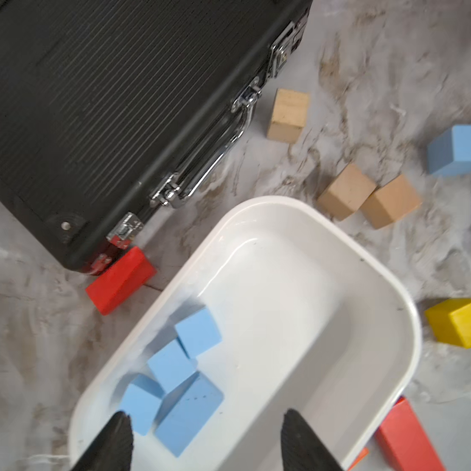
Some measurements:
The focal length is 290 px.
Q1. What advance is still needed to bring the fingertips level with the blue block at (199, 402)?
A1. 101 millimetres

Q2. How far do the arm's fingertips sit from the red block at (131, 270)?
A2. 179 millimetres

Q3. how much to nudge the hand left or right for the blue block at (199, 402)
A3. left 7 millimetres

